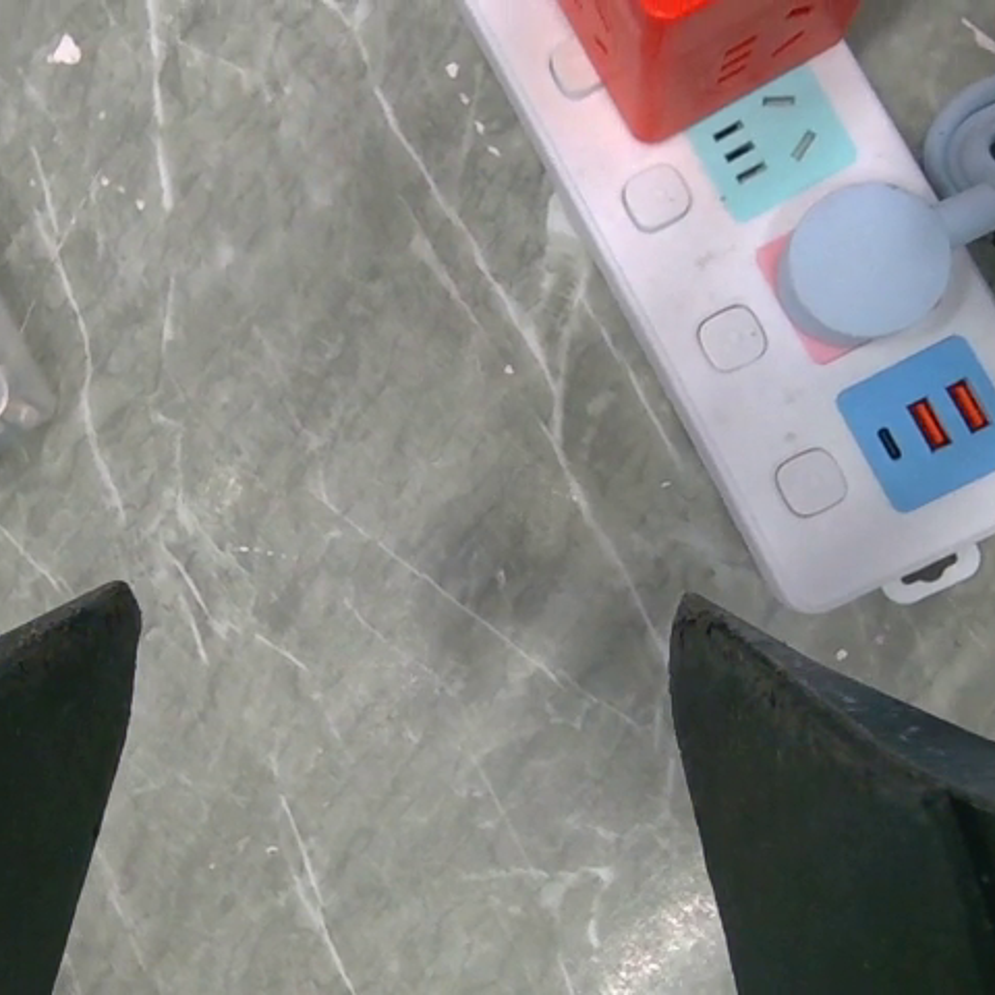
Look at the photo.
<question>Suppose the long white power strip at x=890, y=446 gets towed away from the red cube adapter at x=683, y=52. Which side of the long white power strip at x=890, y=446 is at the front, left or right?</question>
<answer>right</answer>
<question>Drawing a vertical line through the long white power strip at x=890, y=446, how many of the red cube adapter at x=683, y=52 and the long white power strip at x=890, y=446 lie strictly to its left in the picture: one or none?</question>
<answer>one</answer>
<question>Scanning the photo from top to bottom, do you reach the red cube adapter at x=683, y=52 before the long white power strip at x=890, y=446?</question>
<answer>yes</answer>
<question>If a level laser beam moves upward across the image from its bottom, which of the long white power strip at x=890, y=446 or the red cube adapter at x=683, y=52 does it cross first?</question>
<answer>the long white power strip</answer>
